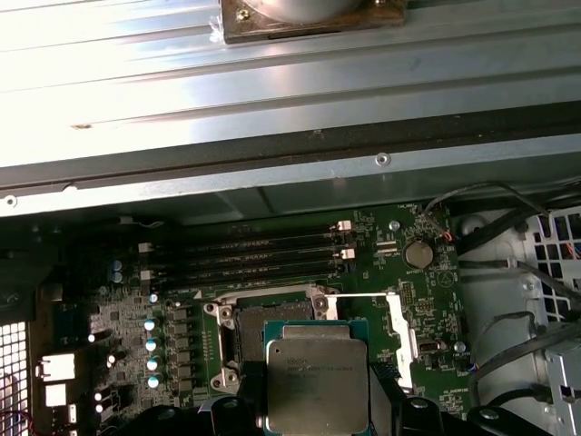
Which is the more distant of the computer case at (x=228, y=204) and the point at (x=566, y=41)?
Of the pair the computer case at (x=228, y=204) and the point at (x=566, y=41), the one farther out is the point at (x=566, y=41).
What's the 3D distance the computer case at (x=228, y=204) to the point at (x=516, y=218)? Answer in centimeters.
Between the computer case at (x=228, y=204) and the point at (x=516, y=218), the distance is 21.9 cm.
Please tell me the depth of the point at (x=48, y=318) as seen from the camera. Answer in centimeters.
The distance between the camera and the point at (x=48, y=318) comes out to 25.7 cm.
Which of the point at (x=390, y=416) and the point at (x=190, y=237) is at the front, depth-wise?
In this photo, of the point at (x=390, y=416) and the point at (x=190, y=237), the one closer to the camera is the point at (x=390, y=416).
Length of the straight line joining the point at (x=290, y=298) and the point at (x=192, y=297)? Answer in centimeters.
Straight-line distance, the point at (x=290, y=298) to the point at (x=192, y=297): 7.5 cm.
Report the point-to-point distance between the point at (x=190, y=237) and the point at (x=48, y=318). Answer in centimeters.
Between the point at (x=190, y=237) and the point at (x=48, y=318), the distance is 11.5 cm.
At what distance from the camera does the point at (x=290, y=298) appear? Answer in centimeters.
From the viewpoint of this photo, the point at (x=290, y=298) is 27.0 cm away.
